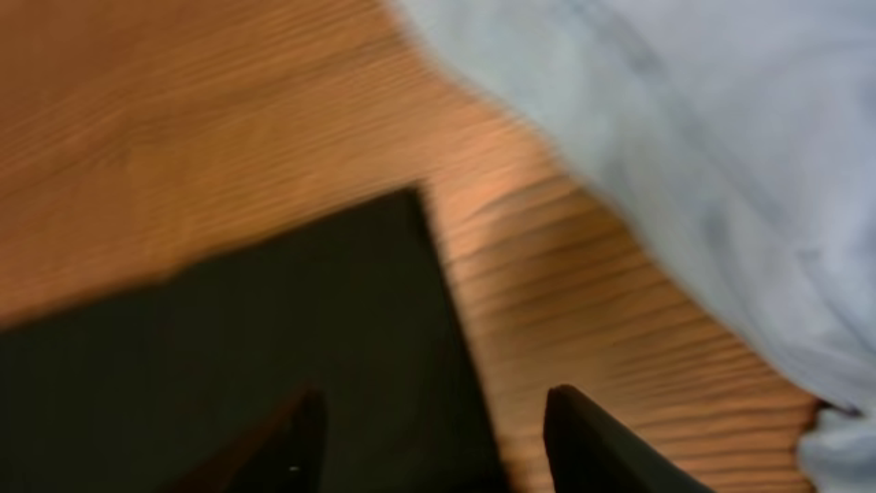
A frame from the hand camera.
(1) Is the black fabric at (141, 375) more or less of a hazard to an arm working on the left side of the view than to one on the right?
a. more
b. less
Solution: a
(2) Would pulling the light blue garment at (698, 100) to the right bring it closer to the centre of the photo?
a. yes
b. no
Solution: b
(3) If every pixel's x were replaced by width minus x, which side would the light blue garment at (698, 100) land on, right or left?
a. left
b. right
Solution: a
